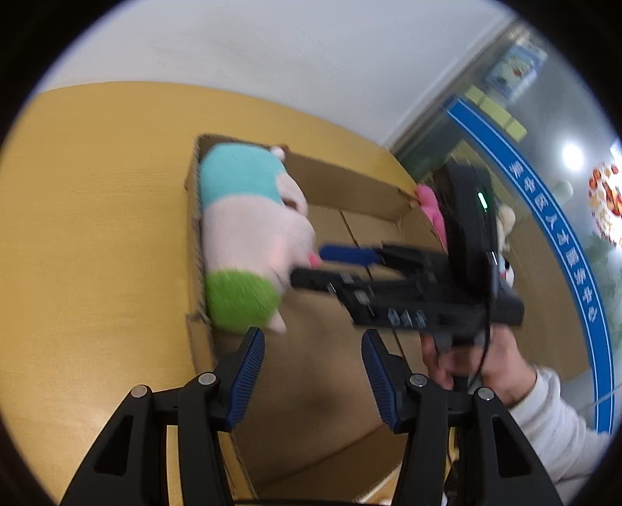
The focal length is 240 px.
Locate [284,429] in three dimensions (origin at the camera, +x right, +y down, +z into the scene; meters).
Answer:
(-0.024, 0.143, 0.177)

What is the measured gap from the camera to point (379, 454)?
0.529 feet

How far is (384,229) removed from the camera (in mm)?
454

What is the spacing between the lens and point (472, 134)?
0.696 meters

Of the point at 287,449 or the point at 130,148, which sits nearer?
the point at 287,449

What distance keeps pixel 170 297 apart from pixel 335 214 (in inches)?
11.16

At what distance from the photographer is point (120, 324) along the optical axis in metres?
0.151

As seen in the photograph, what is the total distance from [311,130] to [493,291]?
0.626 m

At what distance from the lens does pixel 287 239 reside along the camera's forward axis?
179mm

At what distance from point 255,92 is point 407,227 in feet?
1.847

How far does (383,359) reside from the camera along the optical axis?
0.301 feet

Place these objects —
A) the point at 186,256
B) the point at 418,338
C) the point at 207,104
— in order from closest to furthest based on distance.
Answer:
the point at 186,256
the point at 418,338
the point at 207,104

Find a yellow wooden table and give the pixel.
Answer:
(97,234)

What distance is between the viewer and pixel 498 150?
0.625 meters

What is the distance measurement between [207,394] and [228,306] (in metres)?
0.092

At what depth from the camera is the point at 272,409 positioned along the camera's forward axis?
0.183 metres

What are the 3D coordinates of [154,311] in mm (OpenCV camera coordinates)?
(-138, 39, 175)

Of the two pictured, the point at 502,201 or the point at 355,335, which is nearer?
the point at 355,335
